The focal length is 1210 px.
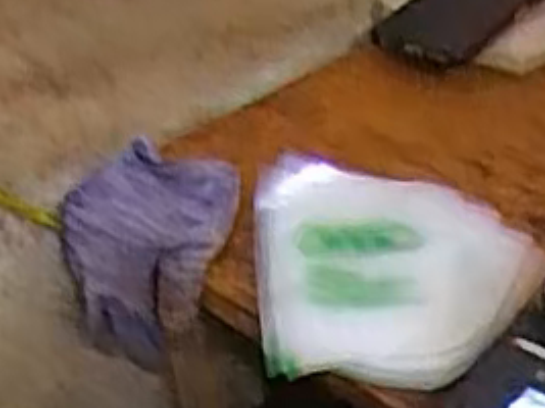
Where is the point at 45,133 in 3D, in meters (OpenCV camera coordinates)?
(-0.127, -0.039, 0.698)

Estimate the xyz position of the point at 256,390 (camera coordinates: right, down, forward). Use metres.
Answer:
(-0.010, 0.116, 0.745)

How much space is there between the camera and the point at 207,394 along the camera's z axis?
755 mm

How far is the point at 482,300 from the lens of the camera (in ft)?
1.980

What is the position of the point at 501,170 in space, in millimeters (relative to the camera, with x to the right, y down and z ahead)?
(142, -21, 740)

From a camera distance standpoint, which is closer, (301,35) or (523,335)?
(523,335)

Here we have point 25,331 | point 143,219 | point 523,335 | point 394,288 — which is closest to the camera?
point 523,335

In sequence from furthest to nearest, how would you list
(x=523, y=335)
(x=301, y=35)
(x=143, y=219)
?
1. (x=301, y=35)
2. (x=143, y=219)
3. (x=523, y=335)

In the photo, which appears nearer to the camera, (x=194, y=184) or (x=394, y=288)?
(x=394, y=288)

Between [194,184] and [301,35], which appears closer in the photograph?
[194,184]

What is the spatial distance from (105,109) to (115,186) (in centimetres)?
5.5

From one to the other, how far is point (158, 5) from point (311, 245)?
0.182 metres

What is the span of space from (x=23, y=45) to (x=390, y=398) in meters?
0.273

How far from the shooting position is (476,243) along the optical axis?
658mm

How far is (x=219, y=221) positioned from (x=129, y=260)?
5.4 cm

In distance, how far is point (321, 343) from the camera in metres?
0.591

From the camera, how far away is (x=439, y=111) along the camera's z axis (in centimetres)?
77.6

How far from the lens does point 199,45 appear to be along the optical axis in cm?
76.0

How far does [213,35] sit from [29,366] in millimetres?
235

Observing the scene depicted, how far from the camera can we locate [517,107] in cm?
77.8

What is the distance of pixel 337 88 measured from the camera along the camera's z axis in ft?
2.592

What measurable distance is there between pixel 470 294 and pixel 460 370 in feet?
0.179

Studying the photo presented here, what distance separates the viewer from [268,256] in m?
0.628
